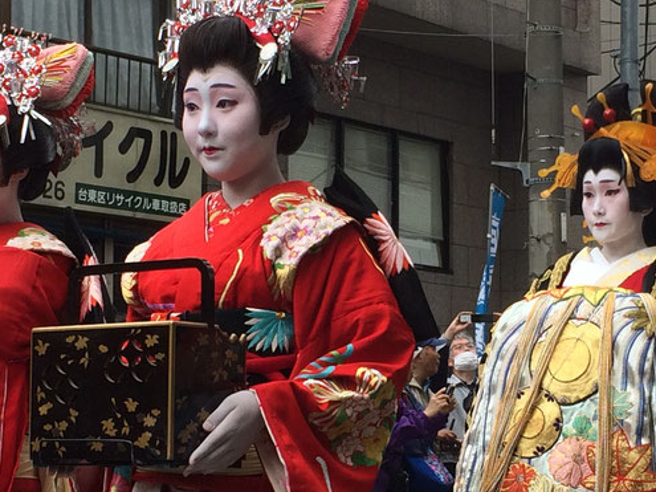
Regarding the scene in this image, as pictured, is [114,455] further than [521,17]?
No

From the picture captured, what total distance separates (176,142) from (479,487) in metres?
10.2

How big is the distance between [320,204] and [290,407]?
515 mm

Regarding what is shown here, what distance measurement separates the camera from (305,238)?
11.0 feet

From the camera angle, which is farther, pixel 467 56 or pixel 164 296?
pixel 467 56

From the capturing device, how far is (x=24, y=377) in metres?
4.02

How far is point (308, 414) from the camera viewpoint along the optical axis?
319 cm

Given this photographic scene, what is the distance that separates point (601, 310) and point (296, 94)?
147 centimetres

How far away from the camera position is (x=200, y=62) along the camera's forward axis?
3551 millimetres

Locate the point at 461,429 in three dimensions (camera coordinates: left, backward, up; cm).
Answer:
(-84, -992, -115)

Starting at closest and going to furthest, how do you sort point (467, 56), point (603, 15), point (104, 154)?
point (104, 154) → point (467, 56) → point (603, 15)

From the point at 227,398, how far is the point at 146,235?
11696 millimetres

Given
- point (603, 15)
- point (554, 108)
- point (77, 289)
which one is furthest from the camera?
point (603, 15)

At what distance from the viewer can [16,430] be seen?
3988mm

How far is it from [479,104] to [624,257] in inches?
532

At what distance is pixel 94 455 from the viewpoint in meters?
3.12

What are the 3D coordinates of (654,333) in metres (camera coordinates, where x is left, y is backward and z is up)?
(-0.95, -4.57, -0.25)

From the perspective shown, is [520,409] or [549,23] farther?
[549,23]

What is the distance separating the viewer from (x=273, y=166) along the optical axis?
360 centimetres

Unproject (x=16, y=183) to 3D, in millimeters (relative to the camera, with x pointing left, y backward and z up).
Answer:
(818, -4262, 163)

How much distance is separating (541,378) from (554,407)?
105mm

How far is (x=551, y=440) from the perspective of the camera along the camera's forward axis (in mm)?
4531

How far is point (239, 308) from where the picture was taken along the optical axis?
3348 millimetres
